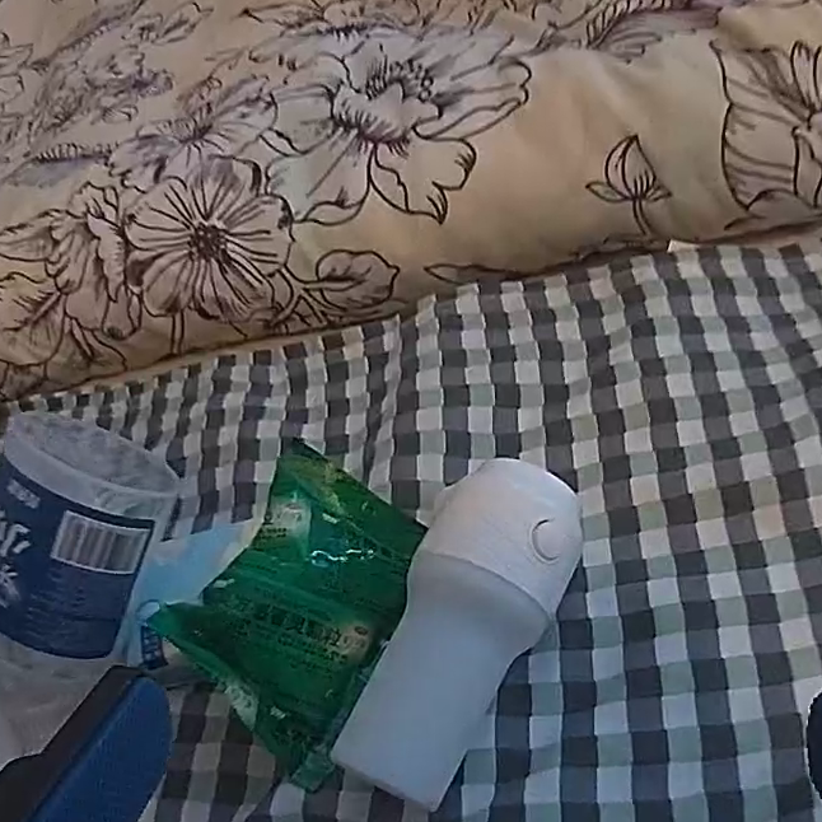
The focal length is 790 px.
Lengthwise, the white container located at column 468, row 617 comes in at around 10 centimetres.
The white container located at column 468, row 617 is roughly 3 centimetres across.
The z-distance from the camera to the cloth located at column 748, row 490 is 24 centimetres.
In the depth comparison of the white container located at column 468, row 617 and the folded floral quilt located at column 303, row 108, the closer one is the white container.
